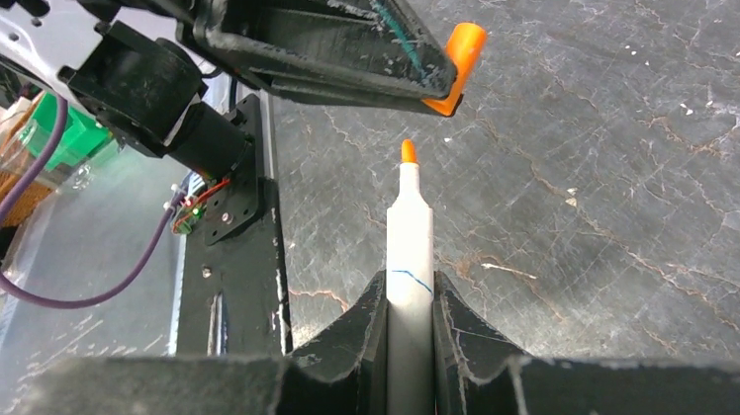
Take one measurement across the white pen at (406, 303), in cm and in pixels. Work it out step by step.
Real size ≈ 1.2 cm
Opposite edges: (388, 303), (432, 303)
Size in the image = 432 − 388 = 44 px
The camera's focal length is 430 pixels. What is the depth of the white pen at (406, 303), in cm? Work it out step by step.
Distance from the camera = focal length × real size / size in the image = 430 × 1.2 / 44 = 11.7 cm
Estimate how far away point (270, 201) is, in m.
0.391
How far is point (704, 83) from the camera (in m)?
0.234
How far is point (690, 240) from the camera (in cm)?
20.2
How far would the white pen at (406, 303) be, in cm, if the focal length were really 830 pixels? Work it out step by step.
Distance from the camera = focal length × real size / size in the image = 830 × 1.2 / 44 = 22.6 cm
